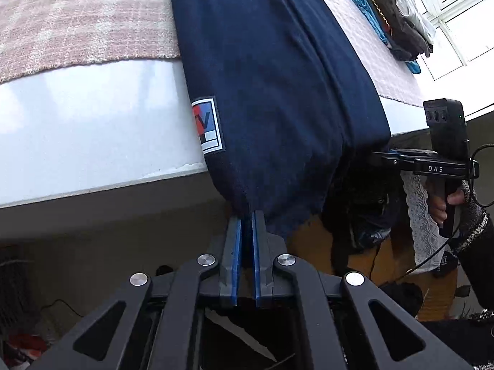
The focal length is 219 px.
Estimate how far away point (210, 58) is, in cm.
13.7
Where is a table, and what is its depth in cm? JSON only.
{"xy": [74, 138], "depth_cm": 8.9}
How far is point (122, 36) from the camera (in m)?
0.12
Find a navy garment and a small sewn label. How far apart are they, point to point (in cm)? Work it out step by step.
Navy garment: pixel (271, 59), depth ~ 16.1 cm
Small sewn label: pixel (208, 126), depth ~ 12.3 cm
Gap across the image ~ 7.2 cm
Depth gap = 16.1 - 12.3 = 3.8 cm
Distance = sqrt(gap across the image**2 + depth gap**2) = sqrt(7.2**2 + 3.8**2) = 8.1 cm
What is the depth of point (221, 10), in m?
0.15
